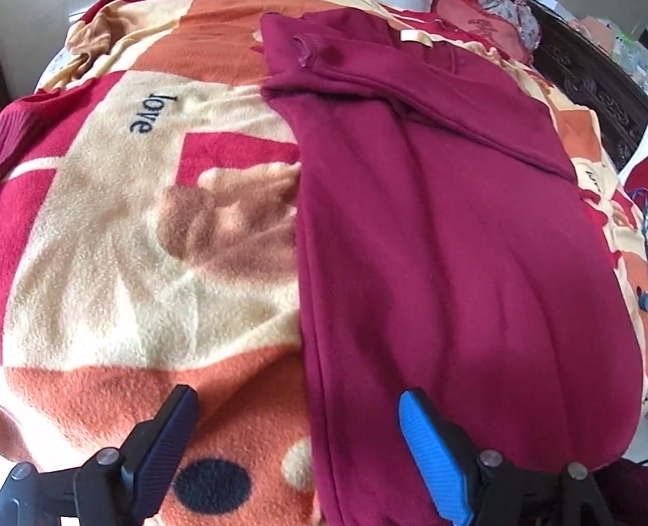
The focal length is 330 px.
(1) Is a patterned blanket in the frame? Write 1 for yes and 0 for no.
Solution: 1
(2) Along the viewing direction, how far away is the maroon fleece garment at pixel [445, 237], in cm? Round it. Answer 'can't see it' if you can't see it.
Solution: 20
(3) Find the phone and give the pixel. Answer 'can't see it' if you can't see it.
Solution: can't see it
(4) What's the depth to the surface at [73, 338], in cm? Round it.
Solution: 11
